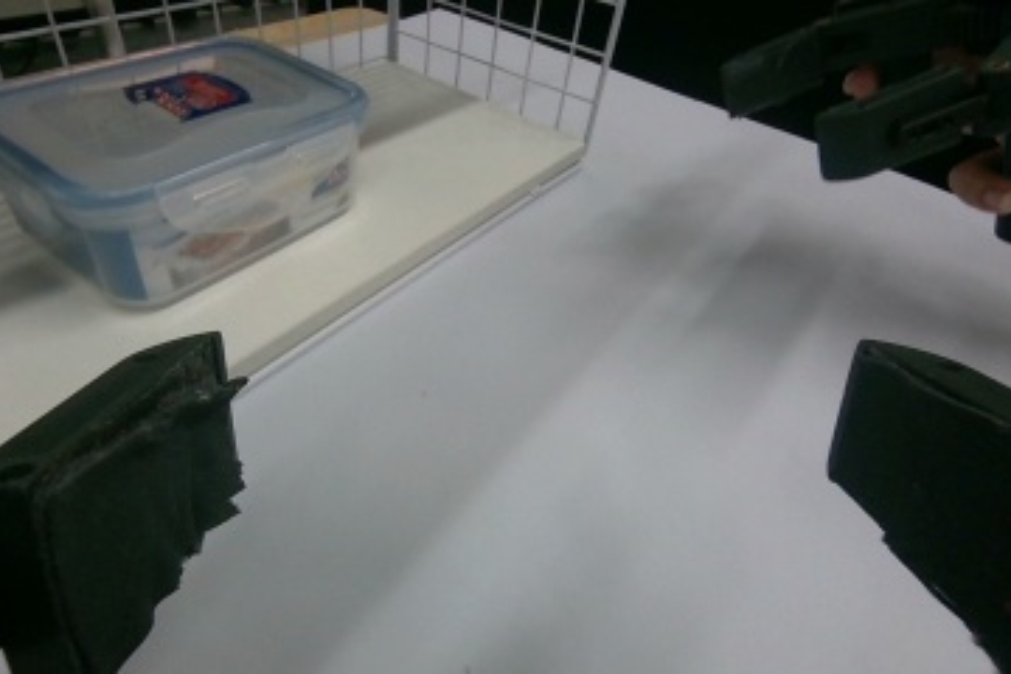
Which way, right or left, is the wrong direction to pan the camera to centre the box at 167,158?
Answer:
right
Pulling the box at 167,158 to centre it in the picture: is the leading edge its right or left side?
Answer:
right
